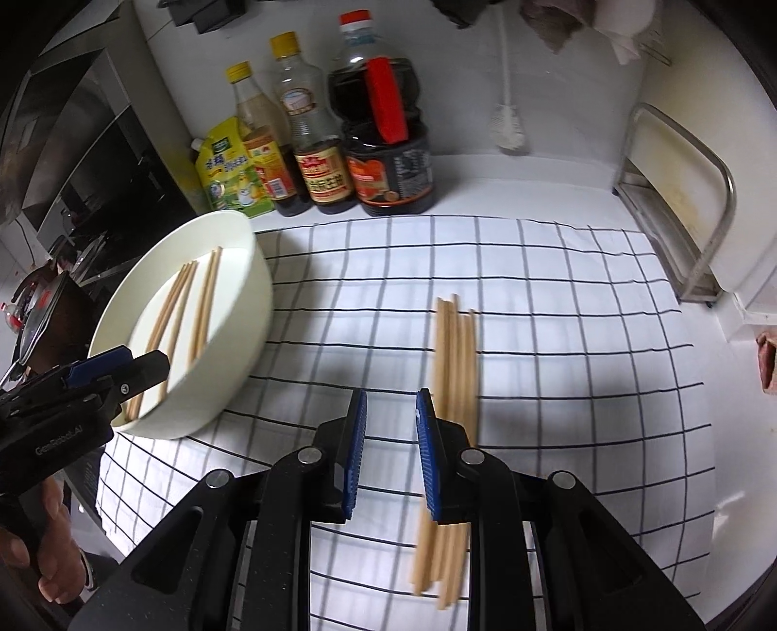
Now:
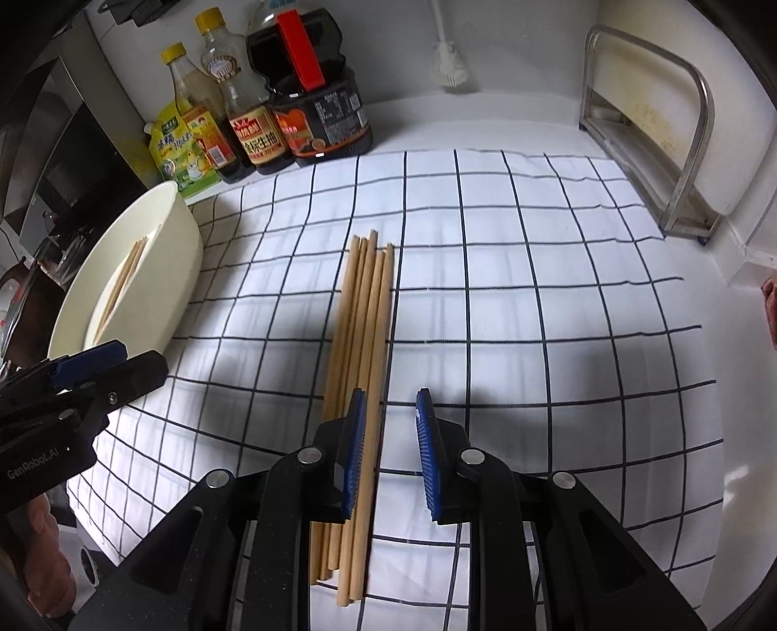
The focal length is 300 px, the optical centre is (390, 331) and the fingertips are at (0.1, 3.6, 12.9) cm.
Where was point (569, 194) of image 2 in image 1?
[610, 269]
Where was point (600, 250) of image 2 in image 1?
[633, 321]
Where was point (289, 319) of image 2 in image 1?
[382, 371]
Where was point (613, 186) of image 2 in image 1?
[644, 261]
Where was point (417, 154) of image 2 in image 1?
[486, 221]
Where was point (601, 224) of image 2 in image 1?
[634, 297]
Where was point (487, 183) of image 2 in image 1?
[547, 255]
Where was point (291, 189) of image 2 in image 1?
[366, 238]
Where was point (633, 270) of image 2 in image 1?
[656, 338]
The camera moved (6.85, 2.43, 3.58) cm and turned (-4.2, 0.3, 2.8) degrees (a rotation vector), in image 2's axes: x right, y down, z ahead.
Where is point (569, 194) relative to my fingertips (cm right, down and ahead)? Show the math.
In image 1: (610, 269)
Lens distortion: too large to triangulate
Depth by eye ≈ 20.1 cm
Right of the camera ≈ 15.2 cm
Down from the camera ≈ -11.6 cm
Offset = (right, down, depth) − fingertips = (15.2, -11.6, 20.1) − (0.1, 3.6, 12.9) = (15.1, -15.2, 7.2) cm
If I closed now, would that point be between the fingertips? no
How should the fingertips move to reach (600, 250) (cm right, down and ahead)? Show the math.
In image 1: (633, 321)
Lens distortion: too large to triangulate
Depth by eye ≈ 17.3 cm
Right of the camera ≈ 15.4 cm
Down from the camera ≈ -5.9 cm
Offset = (right, down, depth) − fingertips = (15.4, -5.9, 17.3) − (0.1, 3.6, 12.9) = (15.3, -9.5, 4.4) cm
If I closed now, would that point be between the fingertips? no
